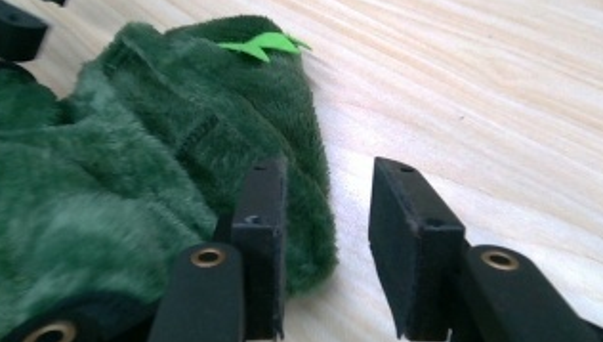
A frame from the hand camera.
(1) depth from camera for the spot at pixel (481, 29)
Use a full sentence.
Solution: The spot at pixel (481, 29) sits 20.3 centimeters from the camera.
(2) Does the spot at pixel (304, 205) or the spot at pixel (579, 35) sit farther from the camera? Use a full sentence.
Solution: Of the spot at pixel (304, 205) and the spot at pixel (579, 35), the more remote from the camera is the spot at pixel (579, 35).
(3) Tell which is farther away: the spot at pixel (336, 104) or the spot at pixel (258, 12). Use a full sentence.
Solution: Measured from the camera, the farther of the spot at pixel (336, 104) and the spot at pixel (258, 12) is the spot at pixel (258, 12).
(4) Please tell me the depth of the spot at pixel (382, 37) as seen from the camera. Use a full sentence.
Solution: Measured from the camera, the spot at pixel (382, 37) is 20.7 centimeters away.
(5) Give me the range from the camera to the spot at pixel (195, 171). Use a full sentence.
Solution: Seen from the camera, the spot at pixel (195, 171) lies at a depth of 14.3 centimeters.
